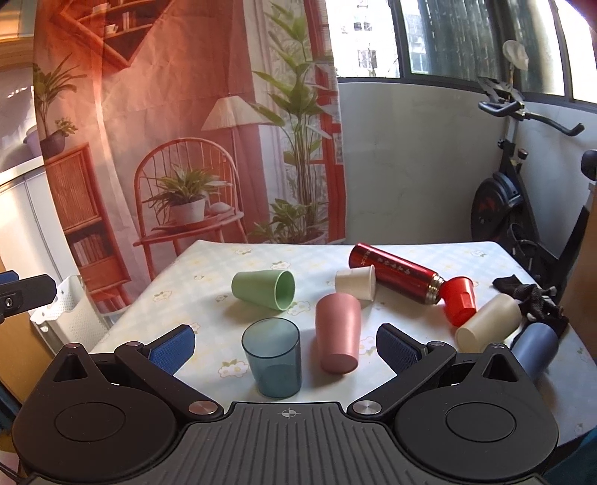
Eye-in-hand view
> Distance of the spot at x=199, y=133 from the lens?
The spot at x=199, y=133 lies at roughly 0.905 m from the camera.
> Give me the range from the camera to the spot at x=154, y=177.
Looking through the camera, the spot at x=154, y=177 is about 0.905 m away.
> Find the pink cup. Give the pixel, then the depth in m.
x=338, y=332, 0.357 m
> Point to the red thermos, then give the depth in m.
x=396, y=272, 0.475 m
